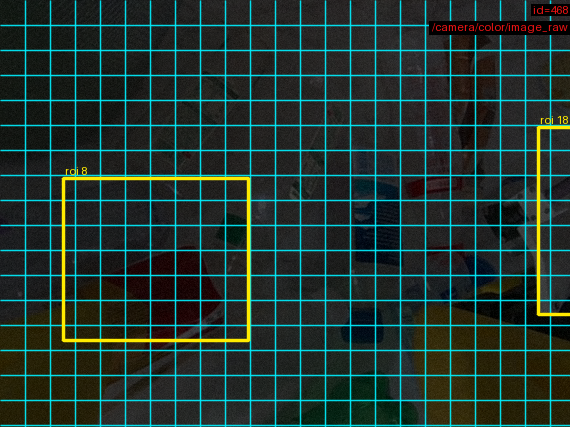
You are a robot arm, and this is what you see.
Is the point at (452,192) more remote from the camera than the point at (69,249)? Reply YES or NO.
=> YES
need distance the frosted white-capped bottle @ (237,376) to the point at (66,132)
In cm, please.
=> 18.3 centimeters
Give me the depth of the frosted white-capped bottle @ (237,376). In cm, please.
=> 28.9 centimeters
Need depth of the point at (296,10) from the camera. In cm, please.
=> 42.8 centimeters
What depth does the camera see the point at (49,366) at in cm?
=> 7.0 centimeters
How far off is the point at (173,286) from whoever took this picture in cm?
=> 26.7 centimeters
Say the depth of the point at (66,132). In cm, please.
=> 27.6 centimeters
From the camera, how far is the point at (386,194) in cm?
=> 35.4 centimeters
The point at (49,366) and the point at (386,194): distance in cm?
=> 30.7 centimeters
